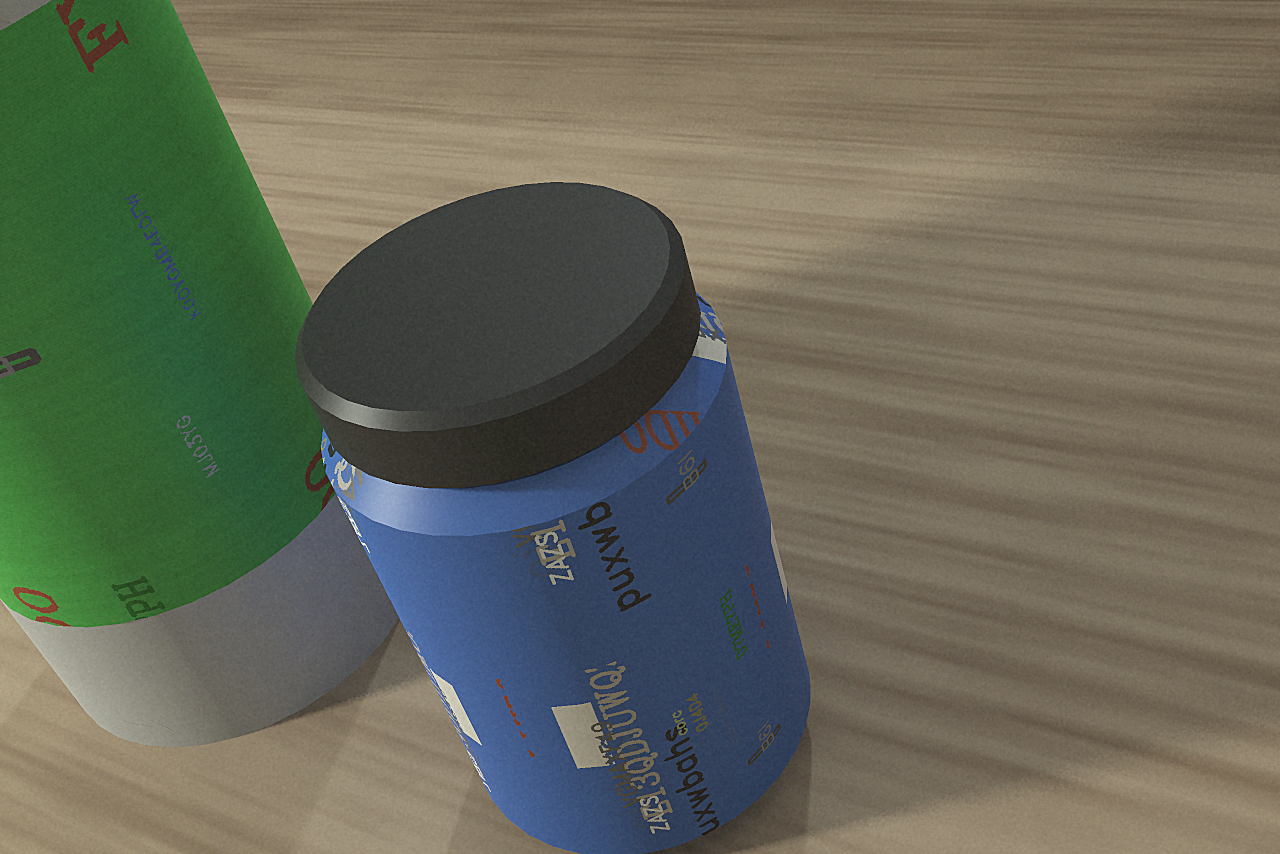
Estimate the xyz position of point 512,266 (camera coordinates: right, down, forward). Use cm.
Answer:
(-2.0, -2.5, 22.3)

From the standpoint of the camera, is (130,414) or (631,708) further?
(130,414)

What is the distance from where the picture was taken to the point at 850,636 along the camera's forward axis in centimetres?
29.3

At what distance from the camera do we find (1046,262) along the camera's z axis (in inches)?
14.66

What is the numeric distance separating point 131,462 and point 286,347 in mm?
39

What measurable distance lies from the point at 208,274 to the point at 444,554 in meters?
0.09

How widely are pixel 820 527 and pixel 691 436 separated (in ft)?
0.37

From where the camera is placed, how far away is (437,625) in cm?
22.8

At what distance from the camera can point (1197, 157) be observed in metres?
0.39

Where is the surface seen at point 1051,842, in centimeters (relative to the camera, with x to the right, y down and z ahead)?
(7.1, 7.2, 24.7)

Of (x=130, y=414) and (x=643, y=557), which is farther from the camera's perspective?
(x=130, y=414)

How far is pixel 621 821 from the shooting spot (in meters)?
0.25

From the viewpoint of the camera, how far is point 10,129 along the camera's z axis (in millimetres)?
229

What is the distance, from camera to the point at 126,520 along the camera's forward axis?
272mm

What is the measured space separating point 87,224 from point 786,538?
0.16 meters

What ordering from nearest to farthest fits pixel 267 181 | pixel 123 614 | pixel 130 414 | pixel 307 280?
pixel 130 414 → pixel 123 614 → pixel 307 280 → pixel 267 181

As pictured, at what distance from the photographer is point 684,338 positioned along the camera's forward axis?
0.21 m
